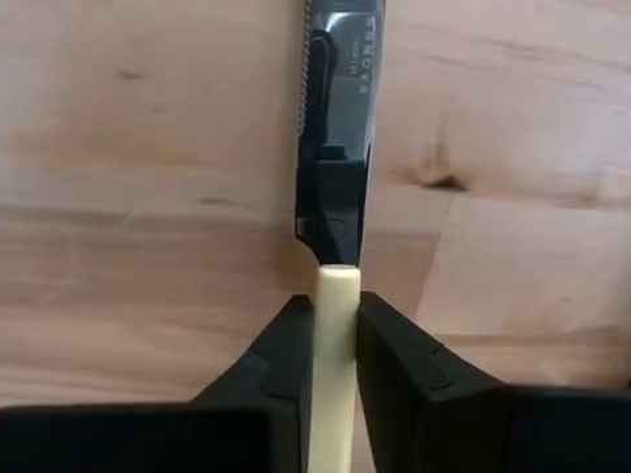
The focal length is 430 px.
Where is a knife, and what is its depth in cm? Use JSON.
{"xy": [343, 21], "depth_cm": 8.2}
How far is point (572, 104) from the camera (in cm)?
10.8
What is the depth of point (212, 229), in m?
0.11
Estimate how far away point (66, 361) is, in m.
0.12
